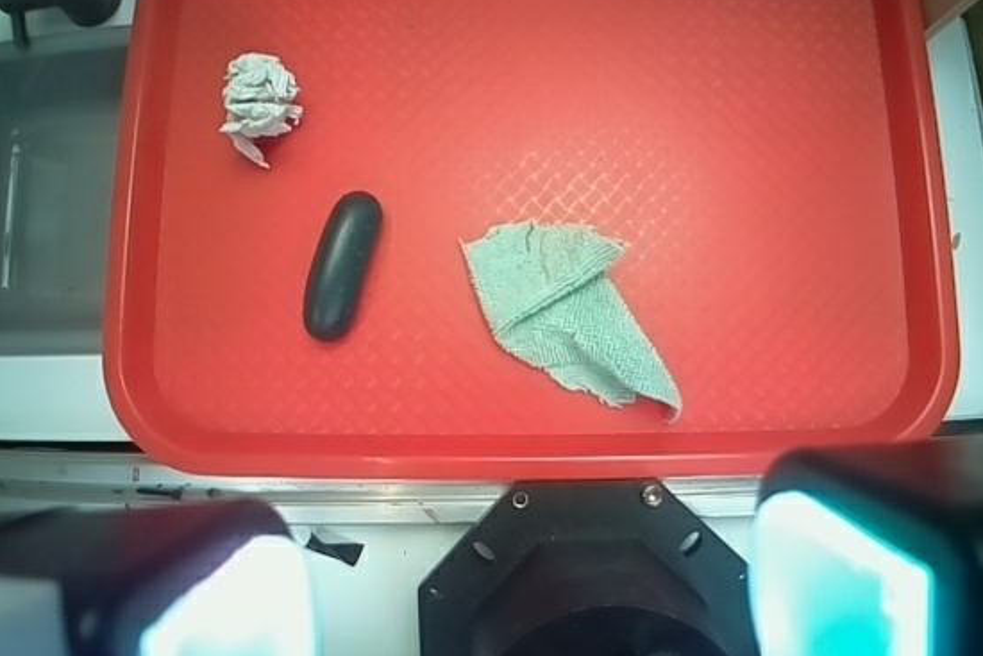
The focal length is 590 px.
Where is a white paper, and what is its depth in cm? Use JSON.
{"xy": [260, 100], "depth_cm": 32.0}
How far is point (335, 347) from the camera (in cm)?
32.6
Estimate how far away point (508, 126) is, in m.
0.337
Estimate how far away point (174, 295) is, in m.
0.328
